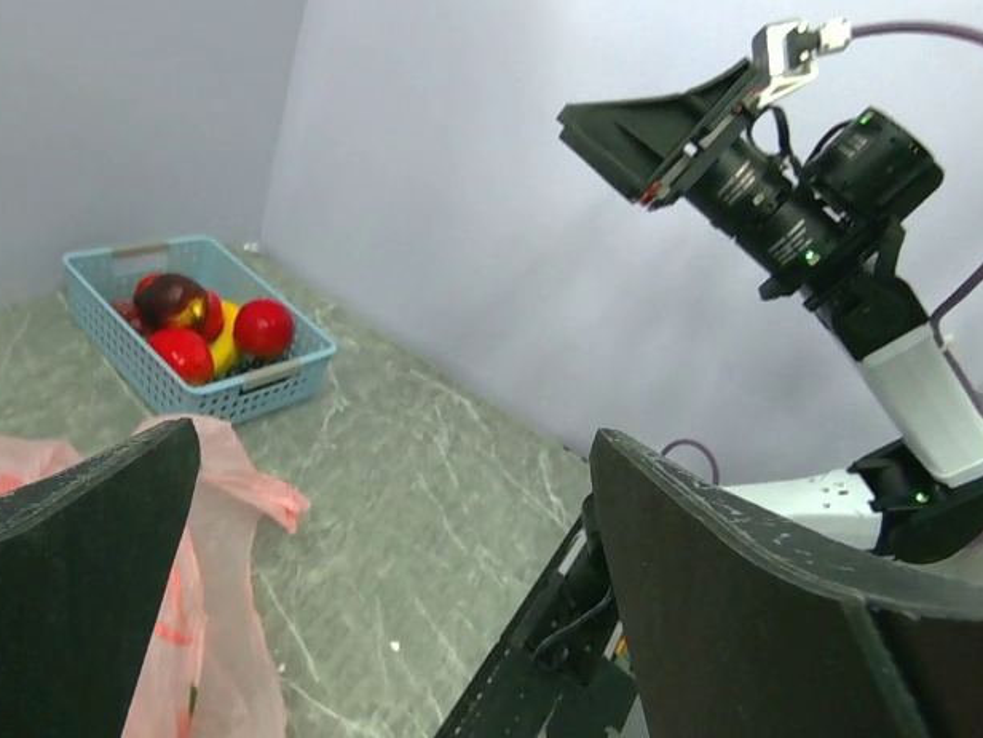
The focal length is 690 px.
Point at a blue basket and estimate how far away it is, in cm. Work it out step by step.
Location: (106, 270)
Opposite edges: (95, 249), (281, 407)
Size in pixels = √((281 − 95)² + (407 − 249)²) = 244 px
Actual size ≈ 31.2 cm
Distance from the camera = focal length × actual size ÷ size in pixels = 690 × 31.2 ÷ 244 = 88.2 cm
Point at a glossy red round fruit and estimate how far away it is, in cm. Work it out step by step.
Location: (265, 323)
Opposite edges: (233, 329), (294, 329)
Size in pixels = 294 − 233 = 61 px
Actual size ≈ 7.3 cm
Distance from the camera = focal length × actual size ÷ size in pixels = 690 × 7.3 ÷ 61 = 82.6 cm
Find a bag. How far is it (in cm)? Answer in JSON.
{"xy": [209, 694], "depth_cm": 48.3}
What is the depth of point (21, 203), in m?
0.802
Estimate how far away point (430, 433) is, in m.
0.899
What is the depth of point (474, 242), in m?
0.982
